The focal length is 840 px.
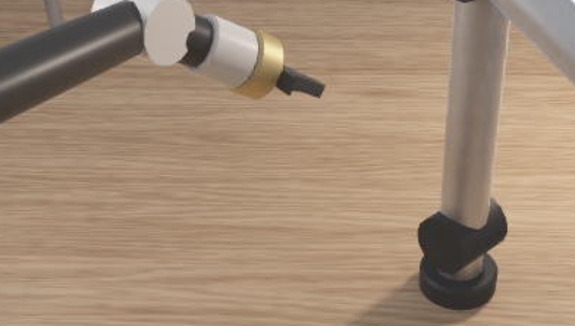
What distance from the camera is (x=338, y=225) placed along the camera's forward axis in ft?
3.964

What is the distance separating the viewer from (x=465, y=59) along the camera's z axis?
0.884m

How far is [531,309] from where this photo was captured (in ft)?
3.438

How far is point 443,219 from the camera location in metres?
1.002

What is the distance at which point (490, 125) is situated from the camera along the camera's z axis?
3.037ft

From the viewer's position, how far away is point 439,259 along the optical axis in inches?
40.54
